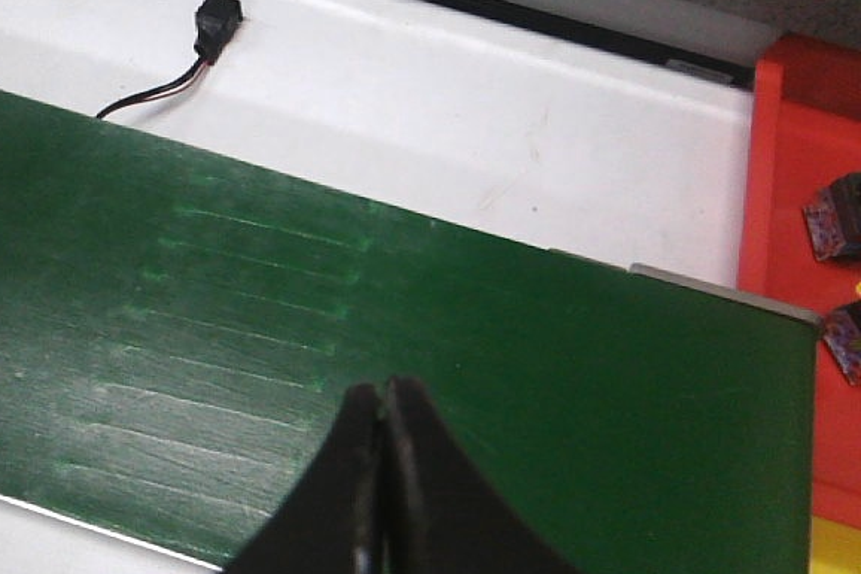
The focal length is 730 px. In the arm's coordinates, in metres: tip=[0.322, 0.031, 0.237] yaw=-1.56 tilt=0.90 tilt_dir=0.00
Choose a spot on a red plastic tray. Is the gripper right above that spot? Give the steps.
Red plastic tray: pixel (806, 121)
Where the gripper would land: (394, 564)
Offset right in the picture ≈ 0.238 m
Offset up in the picture ≈ 0.228 m
Picture right, in the arm's axes = (cos(yaw), sin(yaw)) = (cos(-1.56), sin(-1.56)) = (0.011, -1.000)
Picture up, in the arm's axes = (-sin(yaw), cos(yaw)) = (1.000, 0.011)
Move = offset right * picture right + offset up * picture up = 0.238 * (0.011, -1.000) + 0.228 * (1.000, 0.011) = (0.231, -0.235) m
Goal = tip + move = (0.322, 0.031) + (0.231, -0.235) = (0.553, -0.204) m
Length of the move = sqrt(0.231^2 + (-0.235)^2) = 0.330 m
Lined up (within 0.02 m)? 0.330 >= 0.02, so no
